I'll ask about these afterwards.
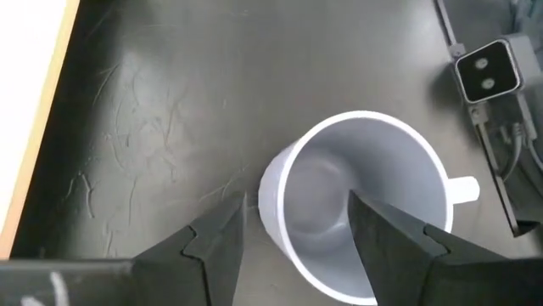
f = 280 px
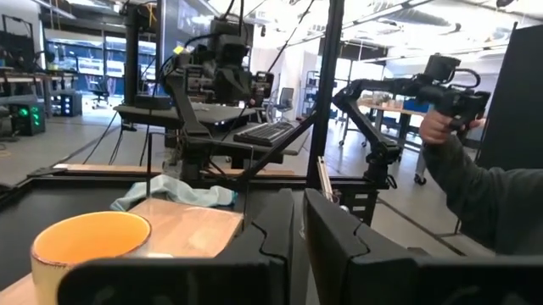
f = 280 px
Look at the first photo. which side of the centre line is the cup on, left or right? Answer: right
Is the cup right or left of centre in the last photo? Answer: left
